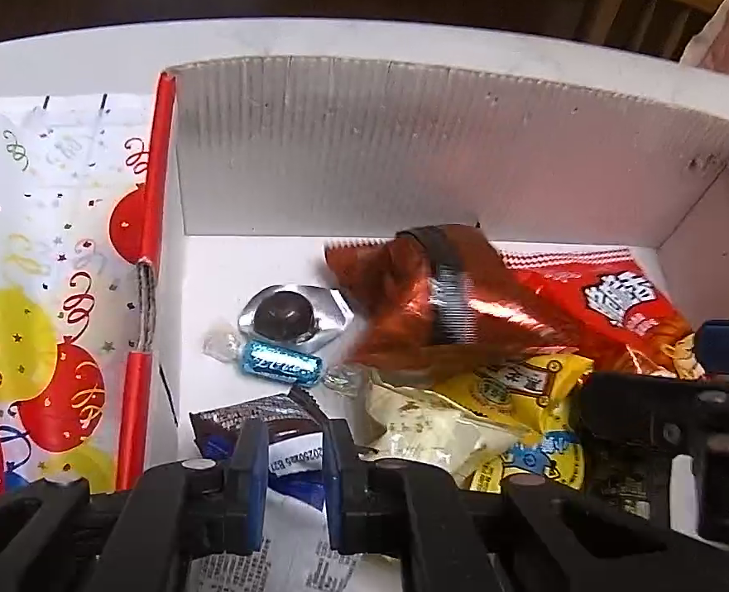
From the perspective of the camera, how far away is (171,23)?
0.384 meters

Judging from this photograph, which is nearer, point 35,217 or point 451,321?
point 451,321

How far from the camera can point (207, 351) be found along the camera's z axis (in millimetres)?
271

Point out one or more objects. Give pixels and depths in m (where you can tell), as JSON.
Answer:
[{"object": "brown wrapper", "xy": [284, 413]}, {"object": "blue candy", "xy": [281, 365], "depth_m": 0.264}, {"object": "red chip bag", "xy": [625, 305], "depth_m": 0.287}, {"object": "dark chocolate cup", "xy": [290, 312], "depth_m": 0.282}, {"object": "brown-red foil packet", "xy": [433, 297], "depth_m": 0.235}, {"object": "white table", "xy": [302, 37], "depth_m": 0.394}]

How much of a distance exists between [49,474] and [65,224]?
0.131m

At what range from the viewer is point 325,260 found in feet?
0.999

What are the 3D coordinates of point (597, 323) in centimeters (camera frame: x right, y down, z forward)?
(10.4, 1.2, 26.3)

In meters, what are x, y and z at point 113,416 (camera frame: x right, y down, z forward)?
(-0.107, 0.052, 0.248)

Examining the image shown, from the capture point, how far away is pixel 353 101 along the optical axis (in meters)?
0.241

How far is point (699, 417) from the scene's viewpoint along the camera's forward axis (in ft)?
0.395

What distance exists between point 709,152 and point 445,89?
5.93 inches

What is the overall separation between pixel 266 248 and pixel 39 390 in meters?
0.129

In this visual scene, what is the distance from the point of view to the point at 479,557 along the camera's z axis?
0.073 m

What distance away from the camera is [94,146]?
0.319 meters

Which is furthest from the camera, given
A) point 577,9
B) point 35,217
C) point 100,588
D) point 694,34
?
point 577,9

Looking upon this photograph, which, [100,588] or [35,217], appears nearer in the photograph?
[100,588]

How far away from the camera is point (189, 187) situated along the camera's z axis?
10.52 inches
